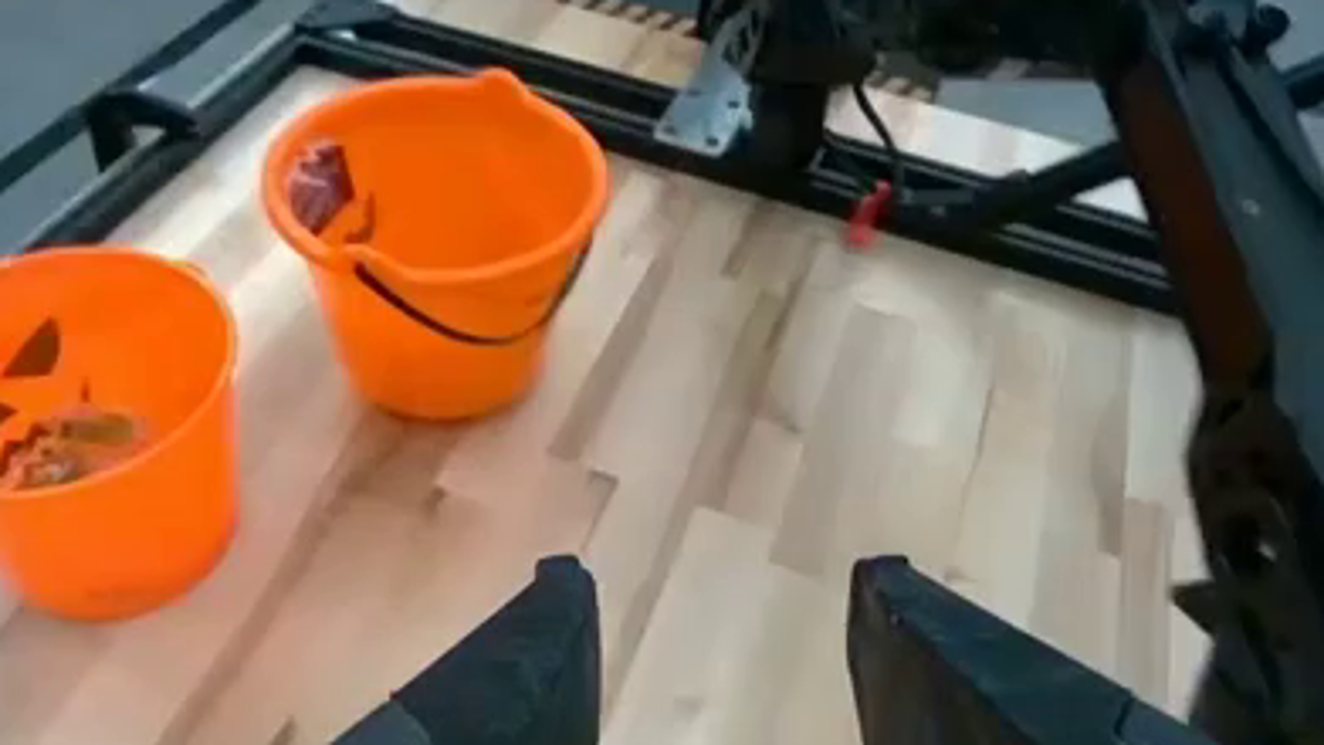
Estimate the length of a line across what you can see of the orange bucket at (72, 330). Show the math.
Physical size ≈ 16.1 cm
Edges: (47, 252), (47, 607)
Size in pixels = 607 - 252 = 355 px
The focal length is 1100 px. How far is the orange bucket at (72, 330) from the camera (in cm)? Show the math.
Distance = focal length × physical size / size in pixels = 1100 × 16.1 / 355 = 49.9 cm
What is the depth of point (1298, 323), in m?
0.308
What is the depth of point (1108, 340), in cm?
71.3
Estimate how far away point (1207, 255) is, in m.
0.331
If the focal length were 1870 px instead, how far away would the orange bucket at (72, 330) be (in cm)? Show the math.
Distance = focal length × physical size / size in pixels = 1870 × 16.1 / 355 = 84.8 cm
